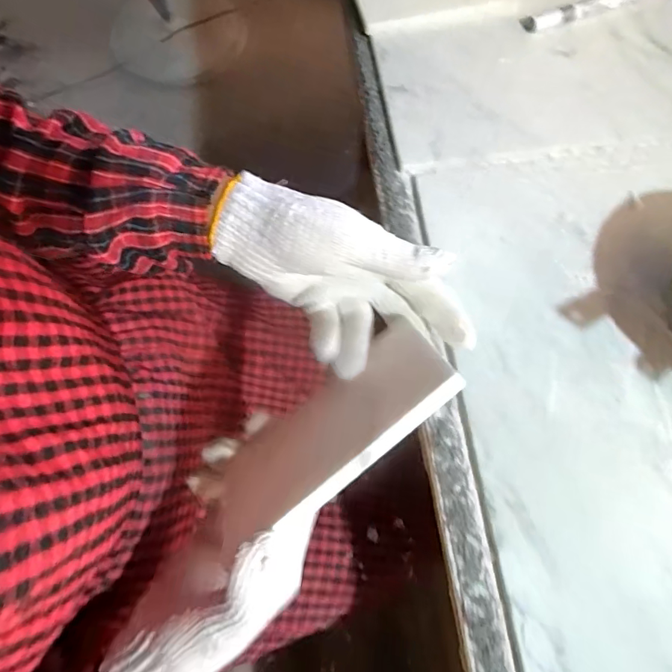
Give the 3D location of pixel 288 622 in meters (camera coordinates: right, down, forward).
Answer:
(-0.040, 0.244, 0.450)

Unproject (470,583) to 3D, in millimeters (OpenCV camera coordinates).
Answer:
(88, 156, 329)

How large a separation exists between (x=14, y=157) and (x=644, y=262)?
0.430m

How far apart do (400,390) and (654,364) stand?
0.720ft

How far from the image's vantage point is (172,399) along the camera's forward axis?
0.368m

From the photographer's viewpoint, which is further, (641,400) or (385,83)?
(385,83)

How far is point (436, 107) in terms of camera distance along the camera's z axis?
0.396 m

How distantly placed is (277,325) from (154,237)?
221 millimetres

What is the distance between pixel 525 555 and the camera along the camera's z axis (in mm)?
321

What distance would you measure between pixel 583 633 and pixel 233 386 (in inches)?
12.16

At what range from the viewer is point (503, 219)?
0.371 m

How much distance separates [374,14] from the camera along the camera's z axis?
0.408 meters

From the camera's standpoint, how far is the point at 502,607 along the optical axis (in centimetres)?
31.9

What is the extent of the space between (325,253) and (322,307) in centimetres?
6.2

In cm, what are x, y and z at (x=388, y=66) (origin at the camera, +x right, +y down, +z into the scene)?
(4.9, -24.9, 40.8)

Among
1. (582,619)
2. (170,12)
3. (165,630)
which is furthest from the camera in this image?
(170,12)

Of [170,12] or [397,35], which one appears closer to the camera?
[397,35]

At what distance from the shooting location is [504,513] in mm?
327

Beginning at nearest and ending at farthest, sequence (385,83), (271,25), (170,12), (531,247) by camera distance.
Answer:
(531,247) → (385,83) → (170,12) → (271,25)

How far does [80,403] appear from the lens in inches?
9.38

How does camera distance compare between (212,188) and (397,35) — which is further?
(397,35)

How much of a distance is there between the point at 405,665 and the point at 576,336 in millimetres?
928

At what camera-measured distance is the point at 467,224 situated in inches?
14.54
